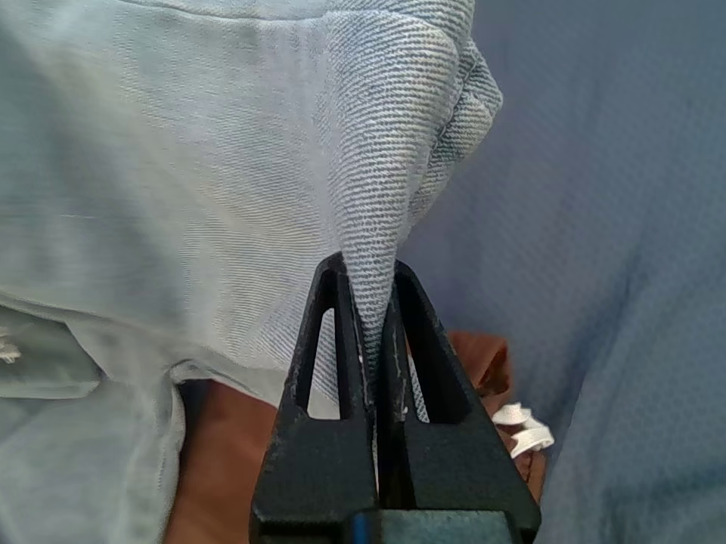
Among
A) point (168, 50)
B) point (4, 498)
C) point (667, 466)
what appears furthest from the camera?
point (4, 498)

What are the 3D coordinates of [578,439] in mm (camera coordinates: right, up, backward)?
(123, -96, -288)

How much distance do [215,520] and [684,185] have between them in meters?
0.384

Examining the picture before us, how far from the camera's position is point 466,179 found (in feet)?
1.133

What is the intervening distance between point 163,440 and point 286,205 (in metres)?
0.261

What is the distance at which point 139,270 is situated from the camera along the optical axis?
0.708 ft

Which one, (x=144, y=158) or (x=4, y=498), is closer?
(x=144, y=158)

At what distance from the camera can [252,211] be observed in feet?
0.574

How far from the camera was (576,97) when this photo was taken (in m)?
0.337

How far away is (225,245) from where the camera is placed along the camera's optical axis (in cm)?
18.9

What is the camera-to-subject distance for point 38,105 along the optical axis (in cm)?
18.9

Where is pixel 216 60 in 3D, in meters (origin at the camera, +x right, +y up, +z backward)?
(-0.051, 0.073, -0.163)

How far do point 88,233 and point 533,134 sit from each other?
11.13 inches

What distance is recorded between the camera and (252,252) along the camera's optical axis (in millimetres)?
182

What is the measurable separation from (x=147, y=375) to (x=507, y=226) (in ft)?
0.905

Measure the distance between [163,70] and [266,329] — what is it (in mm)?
103

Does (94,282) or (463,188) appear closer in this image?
(94,282)

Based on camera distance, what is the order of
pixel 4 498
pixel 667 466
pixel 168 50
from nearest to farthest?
1. pixel 168 50
2. pixel 667 466
3. pixel 4 498

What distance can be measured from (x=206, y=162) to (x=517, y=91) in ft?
0.839

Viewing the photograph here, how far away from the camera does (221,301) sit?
20.2cm

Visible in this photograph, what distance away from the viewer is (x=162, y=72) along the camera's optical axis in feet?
0.562

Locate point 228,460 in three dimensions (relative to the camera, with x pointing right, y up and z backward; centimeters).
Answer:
(-10.0, -13.9, -34.9)
